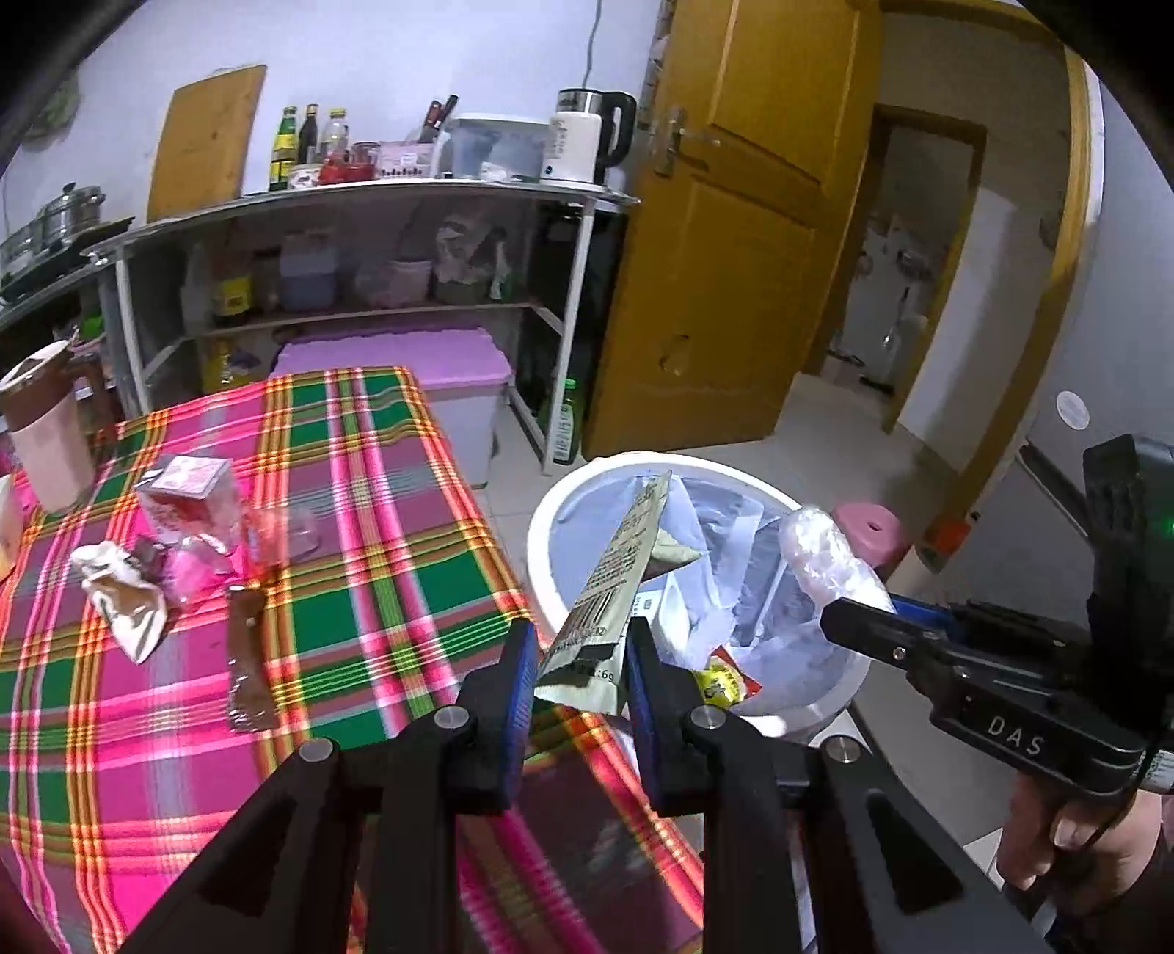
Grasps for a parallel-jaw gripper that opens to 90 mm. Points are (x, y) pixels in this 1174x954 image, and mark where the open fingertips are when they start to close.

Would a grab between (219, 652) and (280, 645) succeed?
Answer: Yes

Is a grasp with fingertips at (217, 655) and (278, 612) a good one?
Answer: Yes

